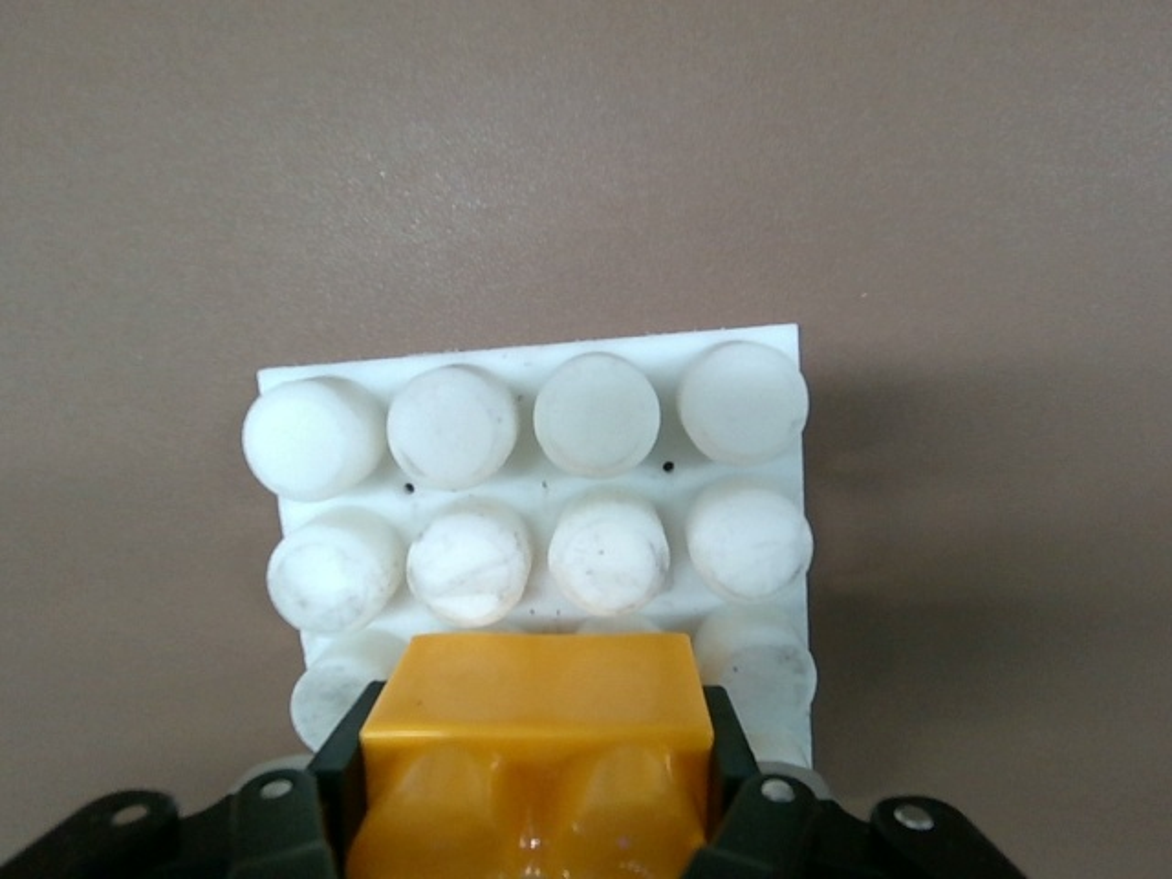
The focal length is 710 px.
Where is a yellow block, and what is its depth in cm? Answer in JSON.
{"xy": [535, 751], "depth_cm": 12.2}
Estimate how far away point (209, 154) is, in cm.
16.3
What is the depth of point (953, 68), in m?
0.157
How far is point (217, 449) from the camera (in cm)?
17.6
